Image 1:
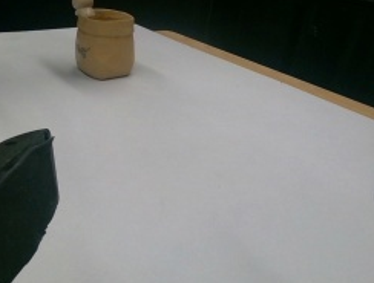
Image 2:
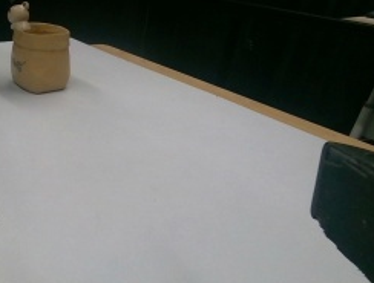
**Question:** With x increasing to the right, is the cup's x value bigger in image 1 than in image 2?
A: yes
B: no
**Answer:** A

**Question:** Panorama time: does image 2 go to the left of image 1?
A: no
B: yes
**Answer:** A

